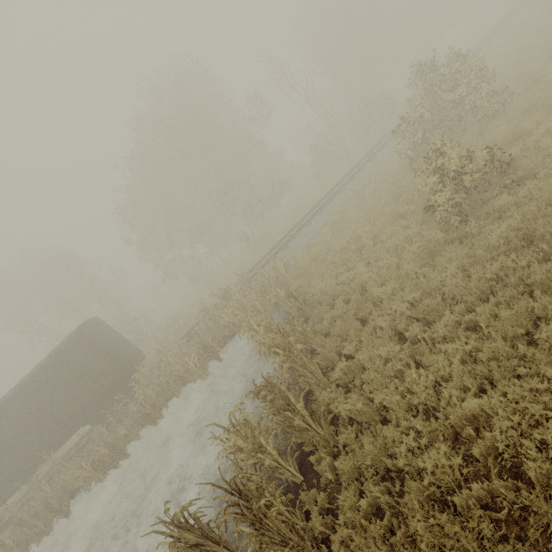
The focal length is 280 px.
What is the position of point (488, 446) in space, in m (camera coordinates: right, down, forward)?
(2.93, 2.35, 3.80)

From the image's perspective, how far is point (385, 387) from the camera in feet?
18.6

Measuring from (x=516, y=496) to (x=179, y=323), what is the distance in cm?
1872

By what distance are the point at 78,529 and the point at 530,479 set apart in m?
15.9

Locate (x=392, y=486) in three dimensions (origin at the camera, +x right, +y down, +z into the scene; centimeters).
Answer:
(178, 322, 423)

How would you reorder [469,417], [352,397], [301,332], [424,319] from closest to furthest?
[469,417] < [352,397] < [424,319] < [301,332]

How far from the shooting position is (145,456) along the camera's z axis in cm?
1179

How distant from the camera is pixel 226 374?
1189cm

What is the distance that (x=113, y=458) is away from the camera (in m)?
12.4

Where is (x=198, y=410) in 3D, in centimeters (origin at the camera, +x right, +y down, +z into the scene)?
(-316, 553, 1131)

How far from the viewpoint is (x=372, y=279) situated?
841 centimetres

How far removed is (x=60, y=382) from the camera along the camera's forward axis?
47.0ft

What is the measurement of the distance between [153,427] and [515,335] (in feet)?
48.2

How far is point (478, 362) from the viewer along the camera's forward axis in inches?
185

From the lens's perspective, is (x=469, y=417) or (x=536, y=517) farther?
(x=469, y=417)

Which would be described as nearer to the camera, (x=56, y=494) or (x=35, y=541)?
(x=35, y=541)

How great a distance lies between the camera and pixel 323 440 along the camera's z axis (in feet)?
18.1

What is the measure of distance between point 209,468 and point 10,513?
14.2m

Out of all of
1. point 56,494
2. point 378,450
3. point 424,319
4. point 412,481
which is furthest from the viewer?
point 56,494

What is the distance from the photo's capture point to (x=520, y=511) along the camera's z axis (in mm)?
3320

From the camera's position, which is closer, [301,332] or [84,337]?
[301,332]
